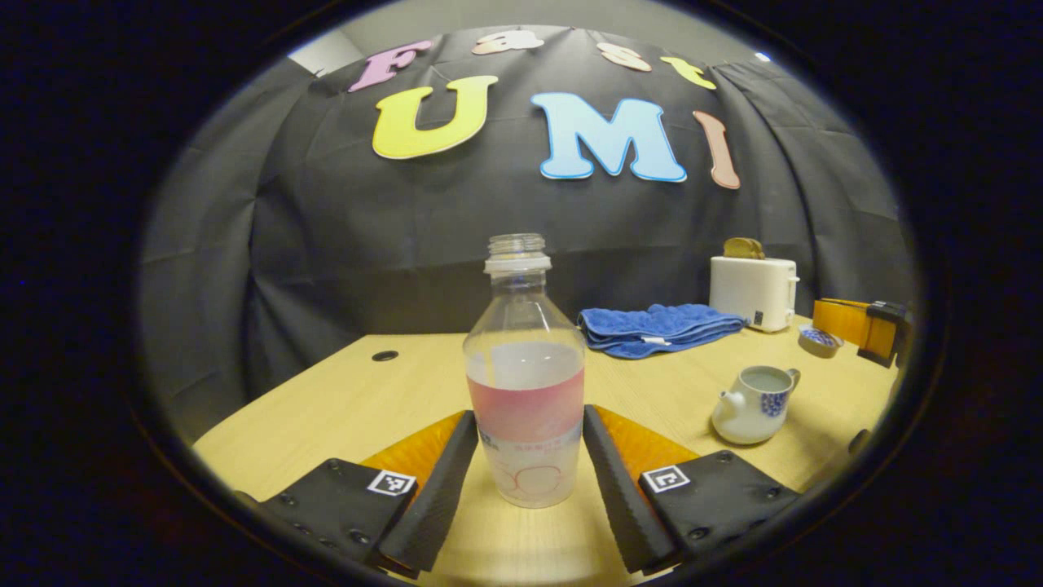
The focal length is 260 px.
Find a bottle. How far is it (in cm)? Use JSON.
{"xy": [523, 343], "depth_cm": 10.3}
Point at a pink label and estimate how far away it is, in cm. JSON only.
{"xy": [523, 414], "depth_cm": 10.2}
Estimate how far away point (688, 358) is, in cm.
35.7
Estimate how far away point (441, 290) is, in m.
0.566
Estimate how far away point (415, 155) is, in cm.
50.3
